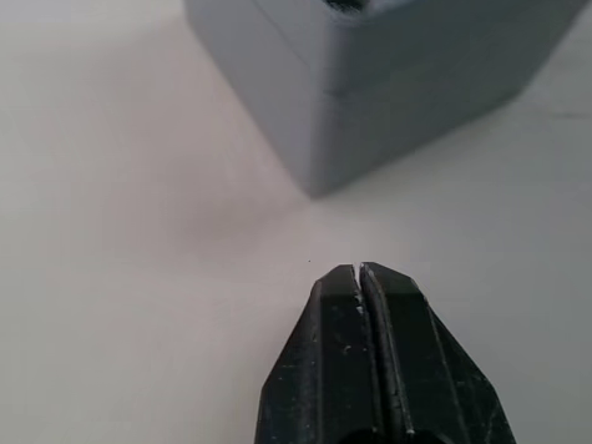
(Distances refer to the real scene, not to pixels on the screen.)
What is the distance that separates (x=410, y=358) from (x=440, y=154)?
8.3 cm

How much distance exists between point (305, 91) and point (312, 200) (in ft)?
0.129

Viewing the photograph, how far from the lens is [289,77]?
0.310ft

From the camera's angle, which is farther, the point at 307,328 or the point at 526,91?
the point at 526,91

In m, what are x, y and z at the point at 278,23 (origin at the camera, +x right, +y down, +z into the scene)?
(-0.003, -0.035, 0.087)

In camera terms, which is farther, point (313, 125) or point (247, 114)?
point (247, 114)

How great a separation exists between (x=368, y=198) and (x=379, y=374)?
0.069 m

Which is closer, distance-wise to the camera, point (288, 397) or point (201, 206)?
point (288, 397)

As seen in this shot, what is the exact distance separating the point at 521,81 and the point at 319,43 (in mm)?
79

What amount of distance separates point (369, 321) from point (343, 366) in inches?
0.41

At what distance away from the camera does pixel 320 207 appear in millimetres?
125

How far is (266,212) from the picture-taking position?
12.4 cm

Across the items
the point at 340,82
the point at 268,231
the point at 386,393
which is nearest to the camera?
the point at 386,393

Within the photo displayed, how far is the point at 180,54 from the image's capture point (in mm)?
142

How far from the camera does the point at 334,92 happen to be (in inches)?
3.39

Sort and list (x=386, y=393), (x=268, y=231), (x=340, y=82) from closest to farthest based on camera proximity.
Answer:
(x=386, y=393)
(x=340, y=82)
(x=268, y=231)

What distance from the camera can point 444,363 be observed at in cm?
6.3

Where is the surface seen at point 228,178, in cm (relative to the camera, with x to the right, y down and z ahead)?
(-1.7, -1.1, 12.7)

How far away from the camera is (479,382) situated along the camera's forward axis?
62 millimetres

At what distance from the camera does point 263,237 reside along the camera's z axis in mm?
120

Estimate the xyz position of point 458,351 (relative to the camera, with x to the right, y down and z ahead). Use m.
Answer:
(0.022, 0.018, 0.066)

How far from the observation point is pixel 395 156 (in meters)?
0.128
